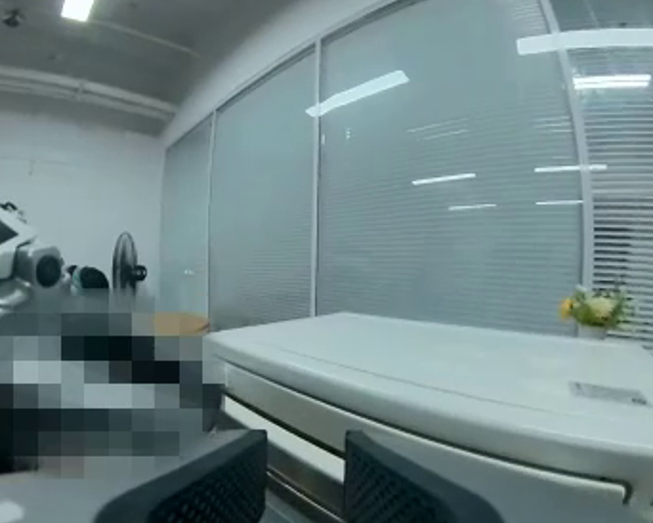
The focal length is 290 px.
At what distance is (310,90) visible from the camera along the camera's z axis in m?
1.497

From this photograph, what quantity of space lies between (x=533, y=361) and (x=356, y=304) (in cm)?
106.2

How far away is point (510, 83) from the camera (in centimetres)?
86.9

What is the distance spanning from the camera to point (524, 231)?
851mm

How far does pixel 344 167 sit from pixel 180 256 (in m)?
1.877

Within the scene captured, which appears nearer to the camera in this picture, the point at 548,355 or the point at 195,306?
the point at 548,355

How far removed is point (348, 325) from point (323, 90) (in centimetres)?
145.1

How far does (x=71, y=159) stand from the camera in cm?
230.6

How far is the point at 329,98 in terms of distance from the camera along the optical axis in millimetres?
1404

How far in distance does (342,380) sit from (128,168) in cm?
351.7

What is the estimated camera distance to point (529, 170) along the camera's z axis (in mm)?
840

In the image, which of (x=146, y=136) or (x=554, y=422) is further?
(x=146, y=136)

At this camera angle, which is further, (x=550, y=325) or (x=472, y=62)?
(x=472, y=62)

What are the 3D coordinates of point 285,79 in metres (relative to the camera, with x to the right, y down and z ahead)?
(-0.236, -1.128, 1.637)

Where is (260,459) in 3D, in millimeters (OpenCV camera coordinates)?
(-23, 70, 86)

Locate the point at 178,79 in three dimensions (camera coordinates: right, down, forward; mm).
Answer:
(-1605, -2085, 2756)

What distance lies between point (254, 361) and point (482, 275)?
91.9 cm

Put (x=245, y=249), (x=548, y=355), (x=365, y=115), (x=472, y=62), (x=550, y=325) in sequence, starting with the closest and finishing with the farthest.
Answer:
1. (x=548, y=355)
2. (x=550, y=325)
3. (x=472, y=62)
4. (x=365, y=115)
5. (x=245, y=249)

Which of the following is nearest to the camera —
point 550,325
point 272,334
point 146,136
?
point 272,334

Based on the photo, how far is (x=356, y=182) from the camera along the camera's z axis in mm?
1282

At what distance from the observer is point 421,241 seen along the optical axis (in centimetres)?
108.4

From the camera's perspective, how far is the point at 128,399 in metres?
0.099

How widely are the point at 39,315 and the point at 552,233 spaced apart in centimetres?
110.7
